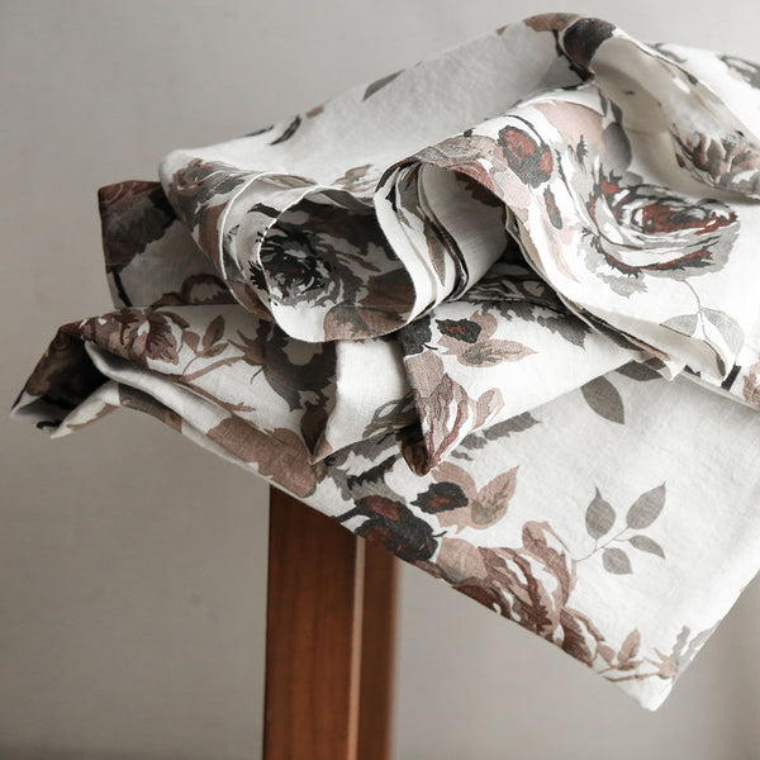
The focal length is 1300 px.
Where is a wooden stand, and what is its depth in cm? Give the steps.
Pixel: (327, 639)
Edges: (314, 509), (335, 758)
Size in the image = √((335 - 314)² + (758 - 509)²) = 250 px
Actual size ≈ 11.5 cm
Distance = focal length × actual size / size in the image = 1300 × 11.5 / 250 = 59.8 cm
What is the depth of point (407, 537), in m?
0.555
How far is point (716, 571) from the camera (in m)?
0.556
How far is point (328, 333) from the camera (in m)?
0.527
